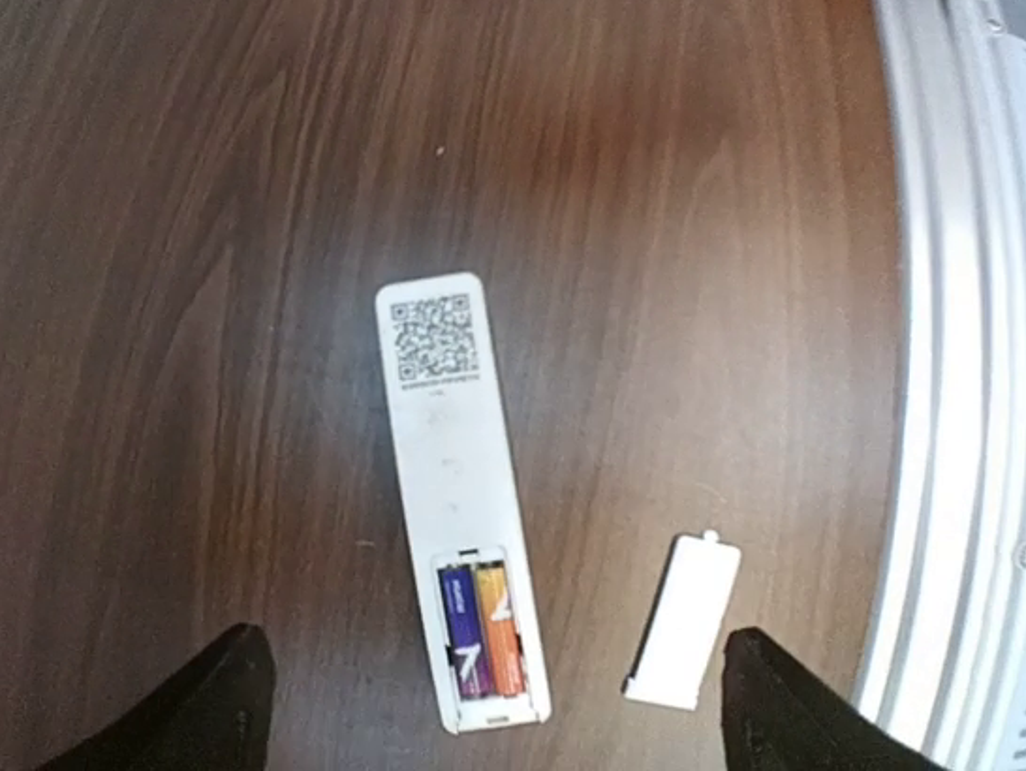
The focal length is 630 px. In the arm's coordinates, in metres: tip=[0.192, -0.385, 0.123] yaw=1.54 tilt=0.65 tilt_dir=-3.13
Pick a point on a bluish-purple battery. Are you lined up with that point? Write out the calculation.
Bluish-purple battery: pixel (470, 659)
Spot straight below the gripper: (505, 579)
Error right in the picture ≈ -0.010 m
Error up in the picture ≈ -0.026 m
Picture right, in the arm's axes = (cos(yaw), sin(yaw)) = (cos(1.54), sin(1.54)) = (0.031, 1.000)
Picture up, in the arm's axes = (-sin(yaw), cos(yaw)) = (-1.000, 0.031)
Move = error right × picture right + error up × picture up = -0.010 × (0.031, 1.000) + (-0.026) × (-1.000, 0.031) = (0.026, -0.011) m
New position = tip + move = (0.192, -0.385) + (0.026, -0.011) = (0.218, -0.396) m
Distance to move = √(0.026² + (-0.011)²) = 0.028 m
Lined up (within 0.02 m)? 0.028 ≥ 0.02, so no
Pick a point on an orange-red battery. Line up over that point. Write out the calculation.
Orange-red battery: pixel (493, 578)
Spot straight below the gripper: (505, 579)
Error right in the picture ≈ -0.003 m
Error up in the picture ≈ 0.001 m
Picture right, in the arm's axes = (cos(yaw), sin(yaw)) = (cos(1.54), sin(1.54)) = (0.031, 1.000)
Picture up, in the arm's axes = (-sin(yaw), cos(yaw)) = (-1.000, 0.031)
Move = error right × picture right + error up × picture up = -0.003 × (0.031, 1.000) + 0.001 × (-1.000, 0.031) = (-0.001, -0.003) m
New position = tip + move = (0.192, -0.385) + (-0.001, -0.003) = (0.191, -0.388) m
Distance to move = √((-0.001)² + (-0.003)²) = 0.003 m
Lined up before the move (within 0.02 m)? 0.003 < 0.02, so yes
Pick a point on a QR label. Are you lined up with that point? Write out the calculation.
QR label: pixel (433, 328)
Spot straight below the gripper: (505, 579)
Error right in the picture ≈ -0.022 m
Error up in the picture ≈ 0.079 m
Picture right, in the arm's axes = (cos(yaw), sin(yaw)) = (cos(1.54), sin(1.54)) = (0.031, 1.000)
Picture up, in the arm's axes = (-sin(yaw), cos(yaw)) = (-1.000, 0.031)
Move = error right × picture right + error up × picture up = -0.022 × (0.031, 1.000) + 0.079 × (-1.000, 0.031) = (-0.080, -0.020) m
New position = tip + move = (0.192, -0.385) + (-0.080, -0.020) = (0.112, -0.405) m
Distance to move = √((-0.080)² + (-0.020)²) = 0.082 m
Lined up (within 0.02 m)? 0.082 ≥ 0.02, so no
